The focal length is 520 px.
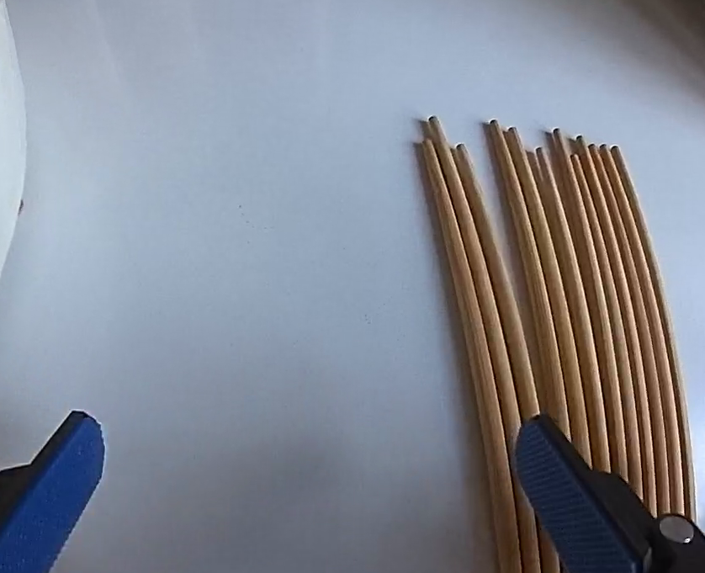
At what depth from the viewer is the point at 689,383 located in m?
0.185

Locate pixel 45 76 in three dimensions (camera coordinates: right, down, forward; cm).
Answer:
(-14.8, -10.2, 20.3)

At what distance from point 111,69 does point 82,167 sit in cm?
5.9

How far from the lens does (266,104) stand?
20.9 centimetres

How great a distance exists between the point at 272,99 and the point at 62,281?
115 mm

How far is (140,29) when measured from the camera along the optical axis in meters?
0.222

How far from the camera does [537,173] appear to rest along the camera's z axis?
0.214 metres

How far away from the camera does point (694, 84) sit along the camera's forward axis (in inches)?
10.75

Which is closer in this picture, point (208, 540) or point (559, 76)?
point (208, 540)

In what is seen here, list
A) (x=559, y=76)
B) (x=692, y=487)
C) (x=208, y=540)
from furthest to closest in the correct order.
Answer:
(x=559, y=76), (x=692, y=487), (x=208, y=540)

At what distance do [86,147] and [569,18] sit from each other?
0.286m

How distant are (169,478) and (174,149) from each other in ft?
0.414

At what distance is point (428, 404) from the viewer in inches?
6.60

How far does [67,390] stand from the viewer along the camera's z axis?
150mm

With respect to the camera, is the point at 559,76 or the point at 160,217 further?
the point at 559,76

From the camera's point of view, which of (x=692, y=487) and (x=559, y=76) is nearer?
(x=692, y=487)

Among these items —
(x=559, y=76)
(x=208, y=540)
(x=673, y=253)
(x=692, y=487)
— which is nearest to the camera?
(x=208, y=540)

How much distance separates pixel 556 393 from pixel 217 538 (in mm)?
123

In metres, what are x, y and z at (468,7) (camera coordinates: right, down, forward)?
(0.069, -0.158, 0.259)

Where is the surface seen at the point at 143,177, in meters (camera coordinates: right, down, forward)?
(-0.081, -0.042, 0.187)

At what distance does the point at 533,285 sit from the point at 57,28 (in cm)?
26.5

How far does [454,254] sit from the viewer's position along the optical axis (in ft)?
0.616

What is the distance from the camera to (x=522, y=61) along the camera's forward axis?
246 mm
